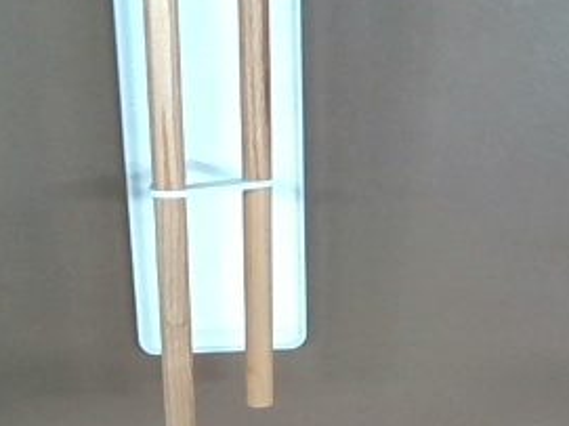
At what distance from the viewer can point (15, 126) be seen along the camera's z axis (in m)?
0.50

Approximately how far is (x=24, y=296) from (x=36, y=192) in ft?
0.21

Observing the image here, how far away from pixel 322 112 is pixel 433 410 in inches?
8.38

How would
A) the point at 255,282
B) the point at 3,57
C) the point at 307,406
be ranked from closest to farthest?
the point at 255,282 → the point at 3,57 → the point at 307,406

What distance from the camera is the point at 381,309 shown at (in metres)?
0.53

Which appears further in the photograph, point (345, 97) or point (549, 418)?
point (549, 418)

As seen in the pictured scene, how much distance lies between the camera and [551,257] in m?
0.53

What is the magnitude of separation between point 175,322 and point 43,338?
0.542 ft

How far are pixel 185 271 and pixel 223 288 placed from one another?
110 mm

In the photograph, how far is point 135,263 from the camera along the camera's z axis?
506 millimetres

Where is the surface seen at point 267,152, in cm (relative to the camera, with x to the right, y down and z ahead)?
(-0.7, -2.8, 40.7)

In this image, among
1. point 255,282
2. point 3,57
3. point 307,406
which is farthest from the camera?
point 307,406

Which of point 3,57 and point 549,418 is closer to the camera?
point 3,57

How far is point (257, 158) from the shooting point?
40.5 centimetres

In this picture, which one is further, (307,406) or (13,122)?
(307,406)

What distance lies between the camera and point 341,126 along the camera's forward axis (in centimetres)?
50.9

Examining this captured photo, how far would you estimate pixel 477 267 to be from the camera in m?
0.53

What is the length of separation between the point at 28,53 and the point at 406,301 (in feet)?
0.89

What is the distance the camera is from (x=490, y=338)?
53.5 centimetres

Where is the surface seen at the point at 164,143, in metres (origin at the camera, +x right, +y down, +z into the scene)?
(-0.052, -0.029, 0.373)

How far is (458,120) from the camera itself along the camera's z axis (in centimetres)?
51.3

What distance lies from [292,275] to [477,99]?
6.27 inches

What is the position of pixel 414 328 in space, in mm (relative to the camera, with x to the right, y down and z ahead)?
(86, 77, 531)
